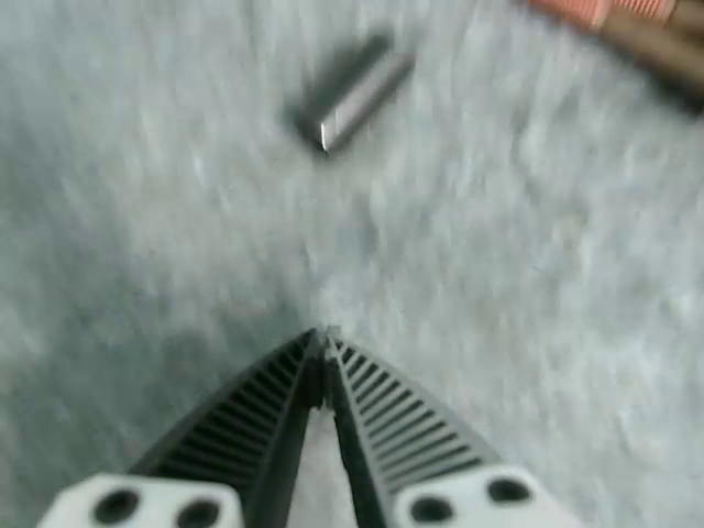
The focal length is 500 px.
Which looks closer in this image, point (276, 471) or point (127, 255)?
point (276, 471)

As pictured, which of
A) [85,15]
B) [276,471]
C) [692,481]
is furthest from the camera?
[85,15]

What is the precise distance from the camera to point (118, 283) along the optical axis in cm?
13.5

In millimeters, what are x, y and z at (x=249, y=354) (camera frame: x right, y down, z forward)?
(-27, 24, 131)

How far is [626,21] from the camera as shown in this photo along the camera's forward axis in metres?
0.132

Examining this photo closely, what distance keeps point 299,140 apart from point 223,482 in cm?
8.8

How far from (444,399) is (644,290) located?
0.057 m

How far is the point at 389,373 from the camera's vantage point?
109mm

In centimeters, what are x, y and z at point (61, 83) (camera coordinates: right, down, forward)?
(-8.2, -5.1, 14.1)

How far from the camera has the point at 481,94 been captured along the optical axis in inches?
5.23

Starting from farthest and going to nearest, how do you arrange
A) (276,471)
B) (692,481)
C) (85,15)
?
1. (85,15)
2. (692,481)
3. (276,471)

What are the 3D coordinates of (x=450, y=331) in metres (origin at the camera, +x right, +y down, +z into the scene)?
(0.026, 0.017, 0.129)

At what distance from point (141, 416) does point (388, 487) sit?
81mm

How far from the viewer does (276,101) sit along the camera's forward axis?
136 mm

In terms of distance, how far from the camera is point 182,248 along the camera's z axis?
135 mm

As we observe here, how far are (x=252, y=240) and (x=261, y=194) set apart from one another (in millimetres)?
13

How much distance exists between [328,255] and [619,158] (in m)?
0.080

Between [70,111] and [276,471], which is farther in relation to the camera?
[70,111]

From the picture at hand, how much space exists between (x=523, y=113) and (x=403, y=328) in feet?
0.213

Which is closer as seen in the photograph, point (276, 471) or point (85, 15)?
point (276, 471)

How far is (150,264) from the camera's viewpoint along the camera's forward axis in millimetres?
135

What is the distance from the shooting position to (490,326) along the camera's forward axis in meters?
0.128

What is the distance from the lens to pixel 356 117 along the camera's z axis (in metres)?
0.134
